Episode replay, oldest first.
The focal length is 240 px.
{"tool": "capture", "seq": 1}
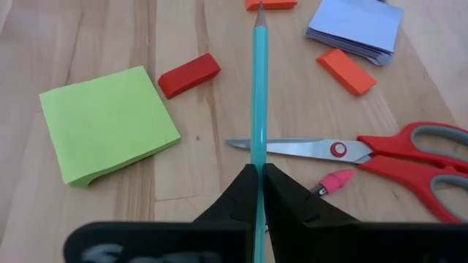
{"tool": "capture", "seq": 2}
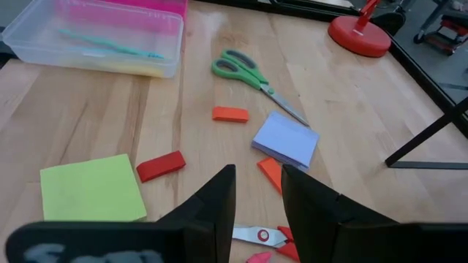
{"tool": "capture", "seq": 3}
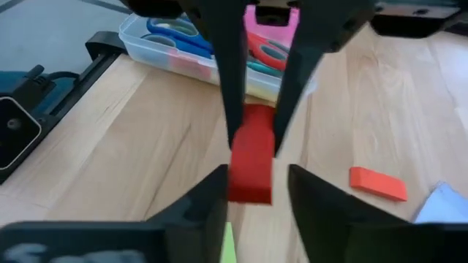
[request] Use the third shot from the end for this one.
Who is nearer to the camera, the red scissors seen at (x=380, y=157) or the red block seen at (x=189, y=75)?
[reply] The closer one is the red scissors.
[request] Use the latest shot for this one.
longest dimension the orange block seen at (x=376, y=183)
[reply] About 5.3 cm.
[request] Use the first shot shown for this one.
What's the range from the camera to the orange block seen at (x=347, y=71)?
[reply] It's roughly 19.7 cm from the lens.
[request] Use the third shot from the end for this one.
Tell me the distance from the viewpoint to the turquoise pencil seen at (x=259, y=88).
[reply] 10.8 cm, roughly.
